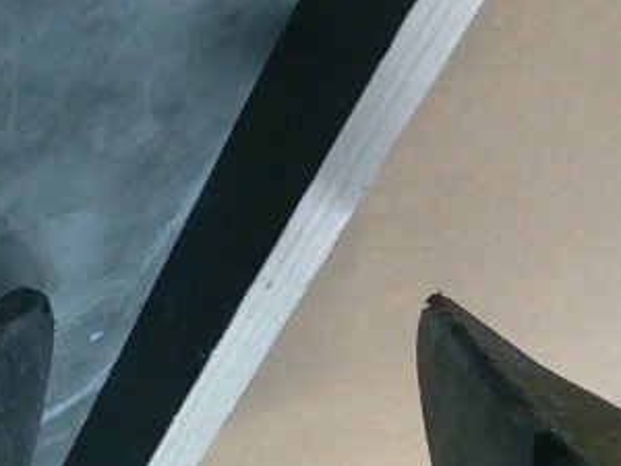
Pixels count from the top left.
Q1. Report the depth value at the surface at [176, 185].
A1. About 155 mm from the camera.

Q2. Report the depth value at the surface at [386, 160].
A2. About 169 mm from the camera.

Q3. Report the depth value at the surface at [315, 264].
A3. About 162 mm from the camera.

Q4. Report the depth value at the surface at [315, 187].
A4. About 147 mm from the camera.

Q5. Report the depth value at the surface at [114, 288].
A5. About 165 mm from the camera.

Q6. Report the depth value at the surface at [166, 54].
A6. About 133 mm from the camera.

